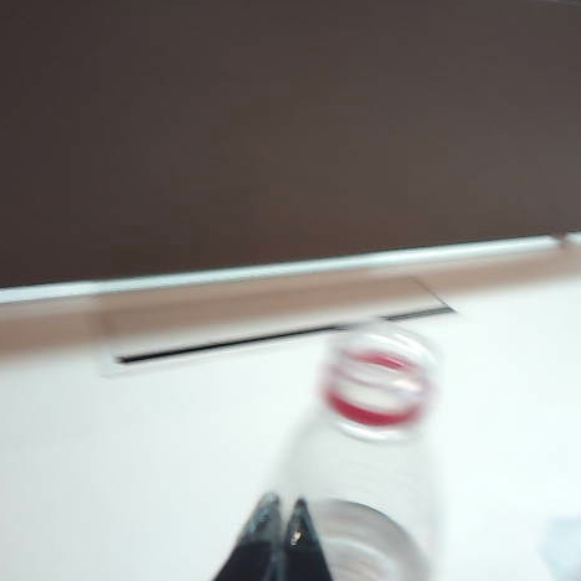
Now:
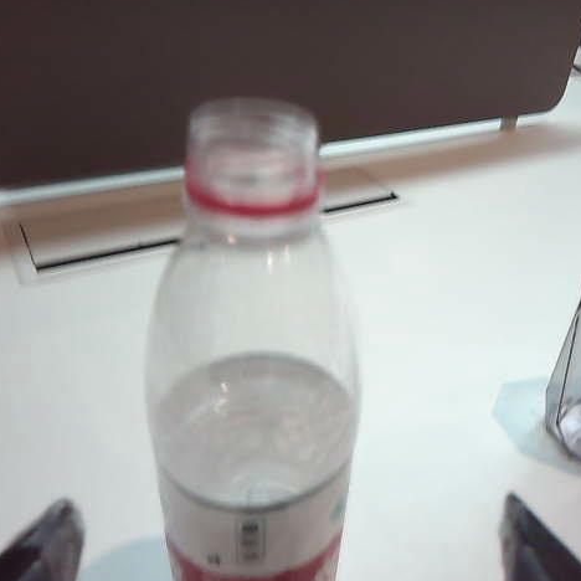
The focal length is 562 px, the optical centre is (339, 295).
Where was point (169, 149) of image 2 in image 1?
[244, 253]
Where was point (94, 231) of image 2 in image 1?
[172, 326]
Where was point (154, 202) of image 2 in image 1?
[226, 301]
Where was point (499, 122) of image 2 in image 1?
[550, 240]
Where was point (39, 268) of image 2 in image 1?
[122, 361]
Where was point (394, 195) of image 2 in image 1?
[448, 307]
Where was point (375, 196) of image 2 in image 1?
[431, 307]
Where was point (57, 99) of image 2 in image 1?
[154, 209]
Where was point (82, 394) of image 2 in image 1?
[152, 490]
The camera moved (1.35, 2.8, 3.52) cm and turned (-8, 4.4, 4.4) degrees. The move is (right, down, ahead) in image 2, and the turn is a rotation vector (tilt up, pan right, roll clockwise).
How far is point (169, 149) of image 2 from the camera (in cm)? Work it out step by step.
In image 1: (244, 253)
Lens distortion: small
With the camera's turn undone = (244, 253) rotated by (8, -4.4, -4.4) degrees = (190, 181)
Shift in y = 181 - 149 = 32 px
Pixels from centre = 181 - 295 = -114 px
Depth = (focal length · move down - pixels from centre · move ahead) / shift = (562 · 2.8 - (-114) · 3.52) / 32 = (1573.6 - (-401.28)) / 32 = 1974.88 / 32 = 61.7 cm
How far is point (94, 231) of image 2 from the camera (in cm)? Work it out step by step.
In image 1: (172, 326)
Lens distortion: small
With the camera's turn undone = (172, 326) rotated by (8, -4.4, -4.4) degrees = (124, 262)
Shift in y = 262 - 231 = 31 px
Pixels from centre = 262 - 295 = -33 px
Depth = (focal length · move down - pixels from centre · move ahead) / shift = (562 · 2.8 - (-33) · 3.52) / 31 = (1573.6 - (-116.16)) / 31 = 1689.76 / 31 = 54.5 cm
